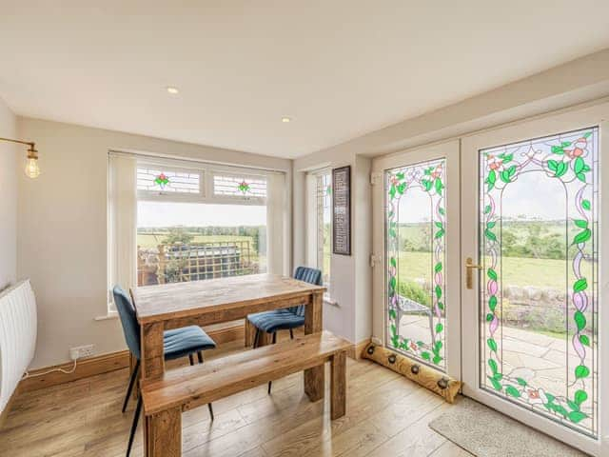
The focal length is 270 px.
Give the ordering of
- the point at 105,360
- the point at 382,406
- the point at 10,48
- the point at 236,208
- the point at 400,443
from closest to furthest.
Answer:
the point at 10,48 < the point at 400,443 < the point at 382,406 < the point at 105,360 < the point at 236,208

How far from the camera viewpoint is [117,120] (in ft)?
7.75

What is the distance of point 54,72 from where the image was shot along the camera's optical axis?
162cm

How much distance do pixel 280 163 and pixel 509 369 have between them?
319cm

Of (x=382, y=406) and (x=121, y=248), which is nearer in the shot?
(x=382, y=406)

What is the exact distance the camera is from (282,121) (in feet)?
7.88

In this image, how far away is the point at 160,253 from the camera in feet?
9.95

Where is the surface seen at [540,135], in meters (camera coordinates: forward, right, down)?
(1.80, 1.56, -0.61)

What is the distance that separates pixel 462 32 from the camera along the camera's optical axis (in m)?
1.29

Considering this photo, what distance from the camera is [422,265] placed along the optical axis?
2.54m

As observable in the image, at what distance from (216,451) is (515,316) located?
7.26 feet

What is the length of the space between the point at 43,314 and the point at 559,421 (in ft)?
13.1

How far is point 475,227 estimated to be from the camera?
84.3 inches

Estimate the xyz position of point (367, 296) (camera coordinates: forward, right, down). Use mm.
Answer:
(2982, 692, 744)

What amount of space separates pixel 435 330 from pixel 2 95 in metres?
3.81

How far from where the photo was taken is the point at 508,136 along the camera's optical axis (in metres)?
1.94

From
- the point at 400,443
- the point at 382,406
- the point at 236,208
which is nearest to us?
the point at 400,443

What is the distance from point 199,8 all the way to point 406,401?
111 inches

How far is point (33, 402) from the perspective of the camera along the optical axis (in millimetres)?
2174

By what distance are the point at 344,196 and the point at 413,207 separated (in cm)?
72

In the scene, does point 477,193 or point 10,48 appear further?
point 477,193

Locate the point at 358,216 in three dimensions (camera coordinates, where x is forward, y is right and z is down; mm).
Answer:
(2883, 568, -126)

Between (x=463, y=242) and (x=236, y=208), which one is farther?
(x=236, y=208)
